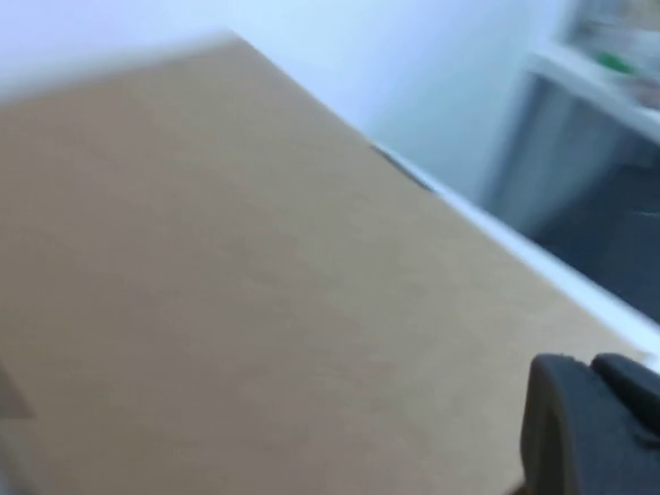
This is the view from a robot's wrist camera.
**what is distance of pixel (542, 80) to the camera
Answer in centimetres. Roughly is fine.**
about 134 centimetres

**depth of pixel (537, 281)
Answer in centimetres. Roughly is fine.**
about 43 centimetres

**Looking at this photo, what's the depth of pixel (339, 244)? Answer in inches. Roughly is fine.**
about 17 inches

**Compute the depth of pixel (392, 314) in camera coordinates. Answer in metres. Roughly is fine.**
about 0.39 metres

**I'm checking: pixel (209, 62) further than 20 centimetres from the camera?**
yes

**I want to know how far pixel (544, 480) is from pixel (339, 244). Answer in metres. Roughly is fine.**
about 0.32 metres

